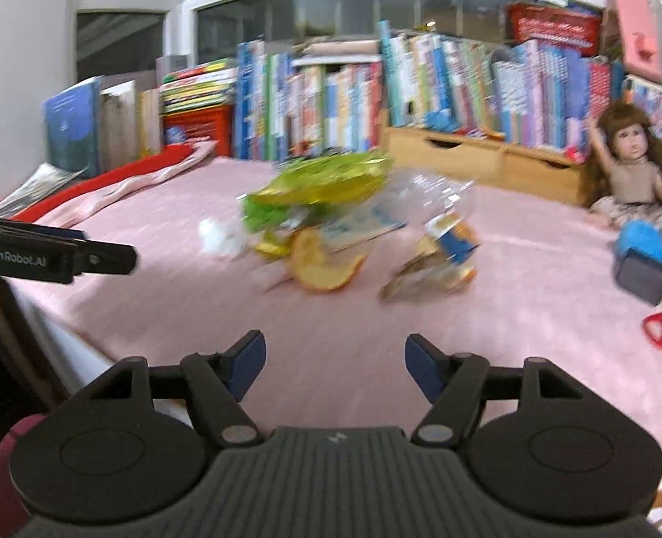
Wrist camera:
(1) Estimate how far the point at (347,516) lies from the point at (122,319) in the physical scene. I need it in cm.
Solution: 28.8 centimeters
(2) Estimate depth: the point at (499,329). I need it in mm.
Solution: 245 millimeters
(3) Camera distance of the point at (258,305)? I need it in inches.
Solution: 11.0 inches
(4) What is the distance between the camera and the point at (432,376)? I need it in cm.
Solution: 9.5 centimeters
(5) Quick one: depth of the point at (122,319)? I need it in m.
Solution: 0.257 meters
